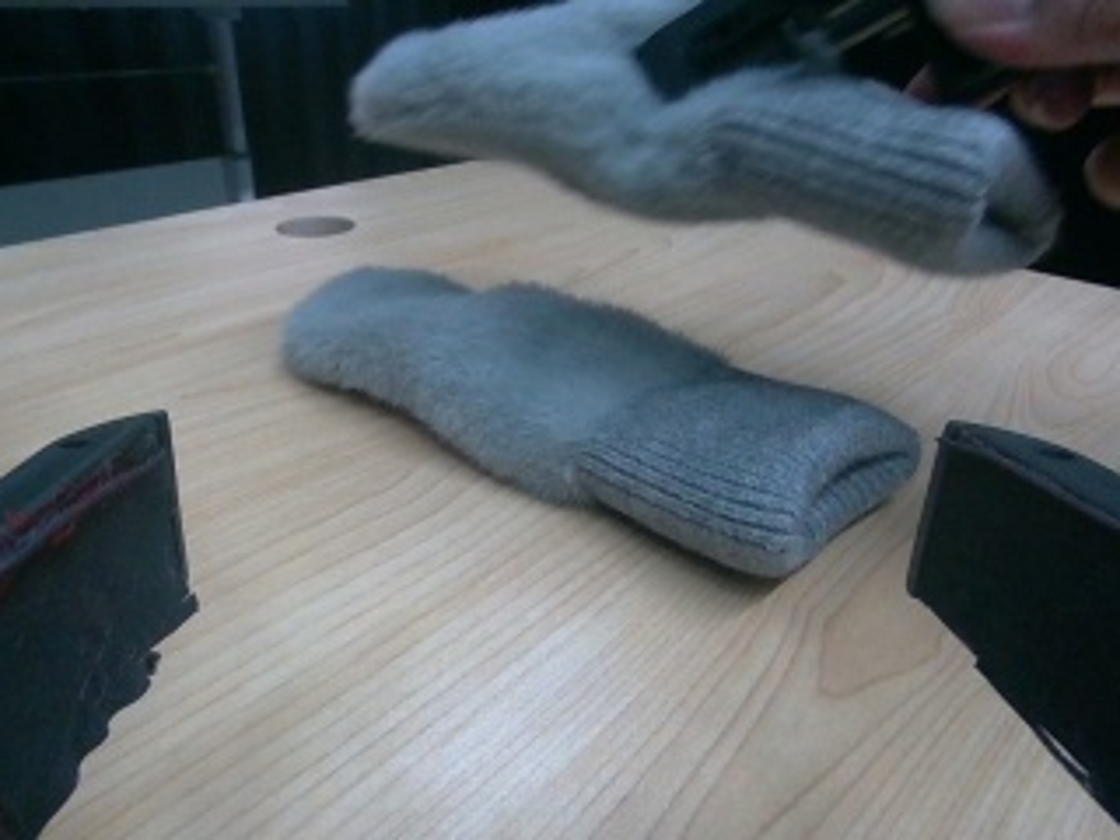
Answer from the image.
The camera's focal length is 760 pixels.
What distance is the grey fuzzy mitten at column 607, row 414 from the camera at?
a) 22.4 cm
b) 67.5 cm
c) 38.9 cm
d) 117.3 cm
a) 22.4 cm
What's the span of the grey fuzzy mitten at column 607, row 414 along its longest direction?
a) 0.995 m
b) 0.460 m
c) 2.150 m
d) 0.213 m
d) 0.213 m
